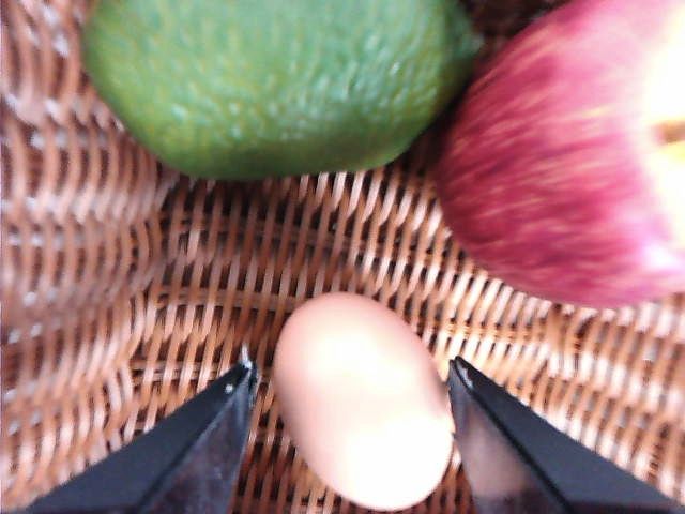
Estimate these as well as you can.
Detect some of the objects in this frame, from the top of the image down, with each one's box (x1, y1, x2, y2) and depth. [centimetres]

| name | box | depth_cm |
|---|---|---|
| red apple | [436, 0, 685, 307] | 8.7 |
| brown wicker basket | [0, 0, 685, 514] | 13.4 |
| green avocado | [82, 0, 481, 180] | 8.8 |

